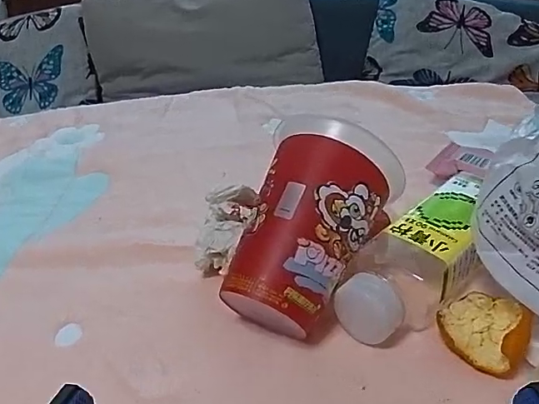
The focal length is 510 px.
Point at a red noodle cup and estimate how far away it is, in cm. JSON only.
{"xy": [308, 236], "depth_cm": 27.6}
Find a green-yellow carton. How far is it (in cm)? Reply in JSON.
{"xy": [432, 231], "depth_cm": 31.5}
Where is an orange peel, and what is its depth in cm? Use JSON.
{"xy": [482, 332], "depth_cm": 27.1}
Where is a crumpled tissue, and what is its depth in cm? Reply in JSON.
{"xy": [221, 224], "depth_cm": 33.7}
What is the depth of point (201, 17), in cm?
117.7
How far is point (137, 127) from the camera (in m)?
0.586
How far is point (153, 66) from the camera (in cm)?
122.2
